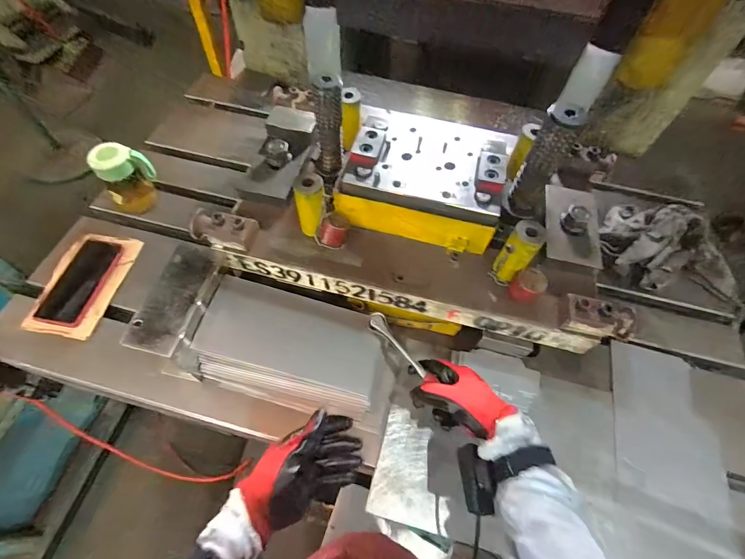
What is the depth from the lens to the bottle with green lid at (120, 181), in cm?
69.8
